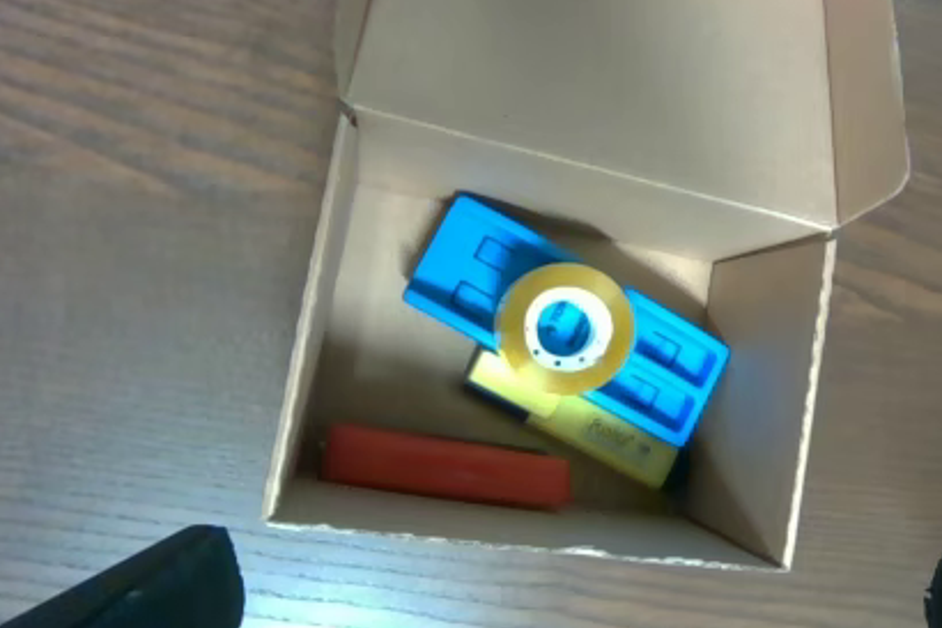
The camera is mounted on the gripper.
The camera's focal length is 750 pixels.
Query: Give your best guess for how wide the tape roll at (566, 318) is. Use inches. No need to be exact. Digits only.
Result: 2
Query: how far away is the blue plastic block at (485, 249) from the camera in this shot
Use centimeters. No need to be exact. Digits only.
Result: 33
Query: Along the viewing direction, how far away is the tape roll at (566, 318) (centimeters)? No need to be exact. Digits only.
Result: 31
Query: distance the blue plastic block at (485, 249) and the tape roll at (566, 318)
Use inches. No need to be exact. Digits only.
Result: 2
